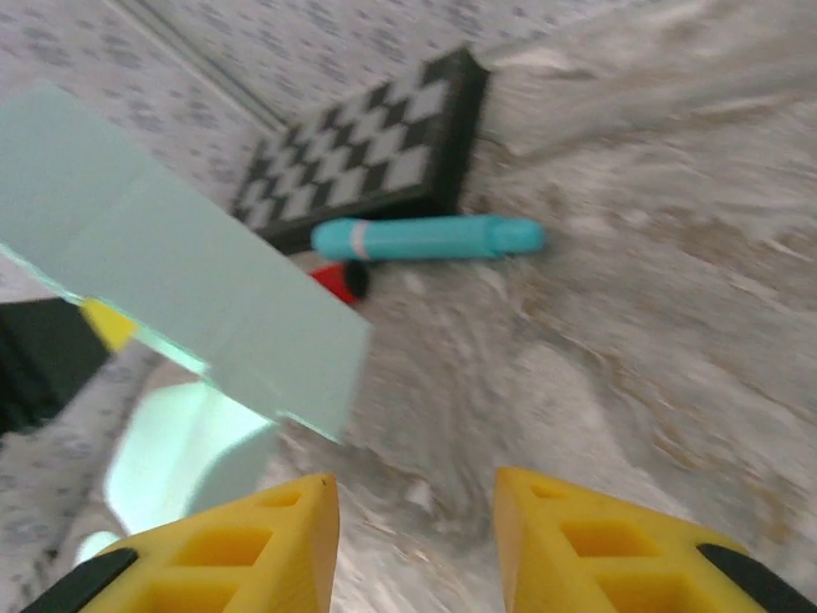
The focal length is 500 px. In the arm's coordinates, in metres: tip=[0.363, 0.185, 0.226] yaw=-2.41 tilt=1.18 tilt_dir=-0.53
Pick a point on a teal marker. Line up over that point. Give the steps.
Teal marker: pixel (464, 236)
Spot straight below the gripper: (690, 595)
Offset right in the image ≈ -0.074 m
Offset up in the image ≈ 0.242 m
Image right, in the arm's axes = (cos(yaw), sin(yaw)) = (cos(-2.41), sin(-2.41)) = (-0.744, -0.668)
Image up, in the arm's axes = (-sin(yaw), cos(yaw)) = (0.668, -0.744)
Move = offset right * image right + offset up * image up = -0.074 * (-0.744, -0.668) + 0.242 * (0.668, -0.744) = (0.217, -0.131) m
Target = tip + move = (0.363, 0.185) + (0.217, -0.131) = (0.580, 0.054) m
Distance to move = sqrt(0.217^2 + (-0.131)^2) = 0.253 m
Already lined up (within 0.02 m)? 0.253 >= 0.02, so no
